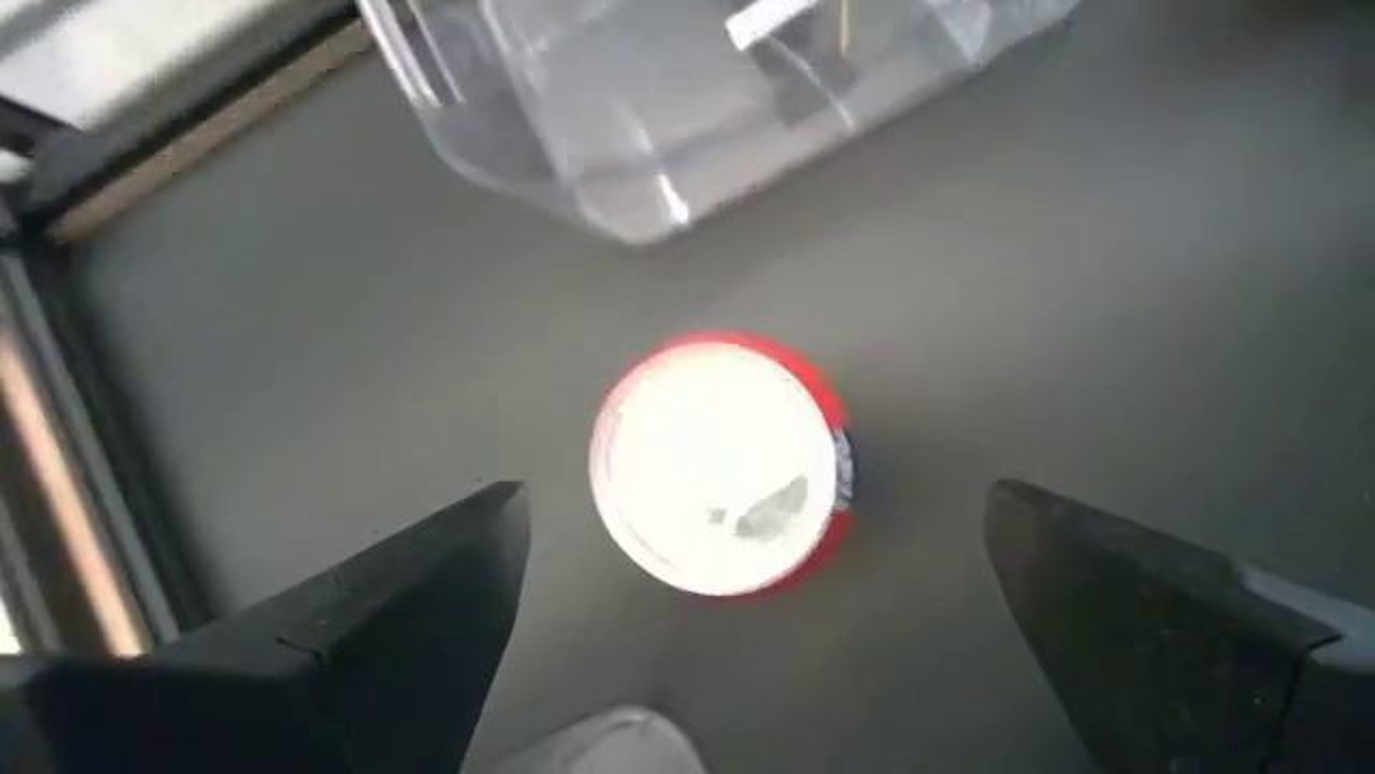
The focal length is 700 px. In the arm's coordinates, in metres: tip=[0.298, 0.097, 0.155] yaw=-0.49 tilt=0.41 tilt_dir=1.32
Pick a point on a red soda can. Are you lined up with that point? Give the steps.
Red soda can: at (718, 456)
Going straight down, the gripper lands at: (760, 492)
Gap right in the image ≈ -0.010 m
Gap up in the image ≈ 0.007 m
Image right, in the arm's axes = (cos(yaw), sin(yaw)) = (cos(-0.49), sin(-0.49)) = (0.882, -0.471)
Image up, in the arm's axes = (-sin(yaw), cos(yaw)) = (0.471, 0.882)
Move = gap right * image right + gap up * image up = -0.010 * (0.882, -0.471) + 0.007 * (0.471, 0.882) = (-0.006, 0.011) m
Goal = tip + move = (0.298, 0.097) + (-0.006, 0.011) = (0.292, 0.108) m
Distance to move = sqrt((-0.006)^2 + 0.011^2) = 0.013 m
Lined up (within 0.02 m)? 0.013 < 0.02, so yes
